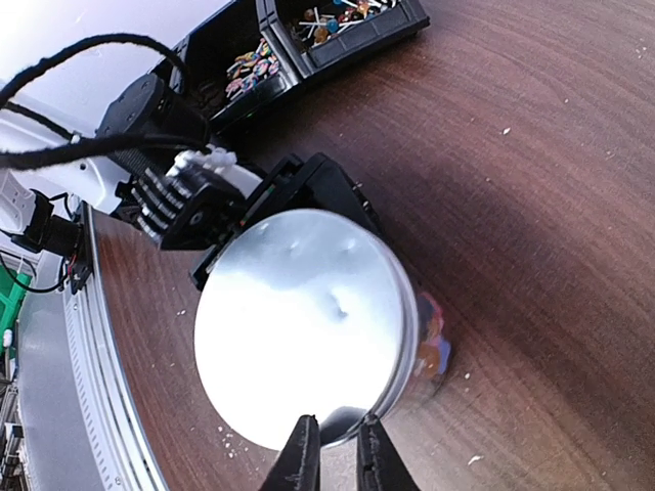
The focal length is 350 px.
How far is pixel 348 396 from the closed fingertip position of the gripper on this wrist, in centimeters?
1.0

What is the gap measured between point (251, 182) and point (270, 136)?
0.450 feet

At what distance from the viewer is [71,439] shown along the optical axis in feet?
1.137

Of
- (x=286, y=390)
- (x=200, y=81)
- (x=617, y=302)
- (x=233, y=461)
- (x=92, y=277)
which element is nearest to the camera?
(x=286, y=390)

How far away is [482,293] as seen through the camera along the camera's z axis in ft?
0.608

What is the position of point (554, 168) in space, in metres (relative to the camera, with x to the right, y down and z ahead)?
(0.140, -0.047, 0.185)

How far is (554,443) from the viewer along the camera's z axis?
0.447 ft

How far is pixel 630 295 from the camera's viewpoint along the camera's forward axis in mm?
140

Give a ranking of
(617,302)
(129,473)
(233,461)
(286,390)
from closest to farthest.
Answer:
(286,390) → (617,302) → (233,461) → (129,473)

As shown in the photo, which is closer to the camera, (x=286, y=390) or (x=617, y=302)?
(x=286, y=390)

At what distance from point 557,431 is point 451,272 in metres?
0.112

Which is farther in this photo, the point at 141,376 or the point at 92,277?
the point at 92,277

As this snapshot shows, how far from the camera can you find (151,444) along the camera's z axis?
0.271m

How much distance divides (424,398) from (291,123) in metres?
0.259

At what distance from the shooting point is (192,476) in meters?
0.237

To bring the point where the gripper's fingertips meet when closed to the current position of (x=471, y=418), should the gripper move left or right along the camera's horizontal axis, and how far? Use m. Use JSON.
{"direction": "right", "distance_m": 0.075}

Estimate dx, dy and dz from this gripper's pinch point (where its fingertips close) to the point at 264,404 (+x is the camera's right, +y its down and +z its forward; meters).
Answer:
(-0.024, -0.001, 0.013)

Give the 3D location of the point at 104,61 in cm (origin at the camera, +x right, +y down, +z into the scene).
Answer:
(-44.2, -35.2, 50.8)

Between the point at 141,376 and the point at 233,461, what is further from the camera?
the point at 141,376

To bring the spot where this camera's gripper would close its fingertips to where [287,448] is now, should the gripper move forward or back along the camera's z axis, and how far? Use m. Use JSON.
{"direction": "back", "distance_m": 0.020}

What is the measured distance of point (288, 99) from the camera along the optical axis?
1.008 feet

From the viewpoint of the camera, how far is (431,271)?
20.5cm

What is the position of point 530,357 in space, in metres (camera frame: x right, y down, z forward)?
(0.107, 0.062, 0.160)

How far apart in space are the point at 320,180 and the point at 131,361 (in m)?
0.302

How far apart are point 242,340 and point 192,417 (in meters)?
0.203

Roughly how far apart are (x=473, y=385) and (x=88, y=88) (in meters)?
0.763

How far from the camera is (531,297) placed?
0.170 meters
